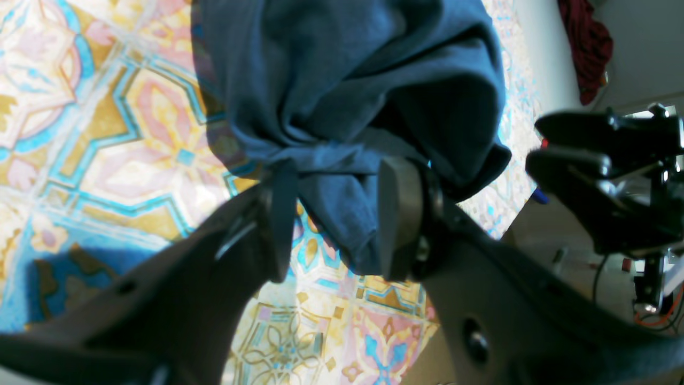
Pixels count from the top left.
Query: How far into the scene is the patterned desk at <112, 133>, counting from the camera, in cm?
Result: Roughly 13.5 cm.
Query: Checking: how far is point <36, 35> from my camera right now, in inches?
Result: Roughly 4.7 in.
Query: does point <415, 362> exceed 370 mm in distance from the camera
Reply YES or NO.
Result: NO.
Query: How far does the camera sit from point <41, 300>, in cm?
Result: Roughly 11.4 cm.
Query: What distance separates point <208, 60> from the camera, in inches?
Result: Roughly 6.6 in.
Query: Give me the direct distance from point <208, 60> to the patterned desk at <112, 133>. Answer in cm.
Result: Roughly 6.6 cm.
